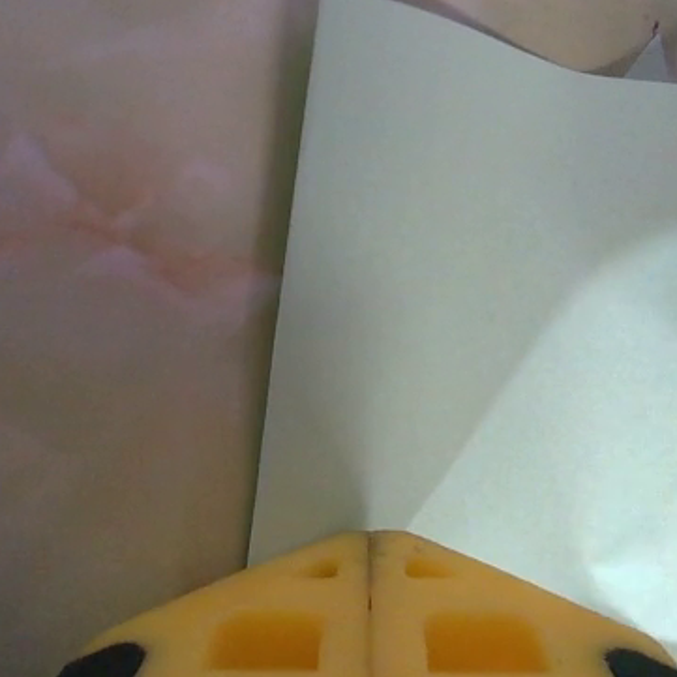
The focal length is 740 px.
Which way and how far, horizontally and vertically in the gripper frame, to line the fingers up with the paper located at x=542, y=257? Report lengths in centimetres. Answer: The gripper should go 2.4 cm to the right and 2.6 cm up.
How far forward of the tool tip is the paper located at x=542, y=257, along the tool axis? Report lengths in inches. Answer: Roughly 1.0 in.
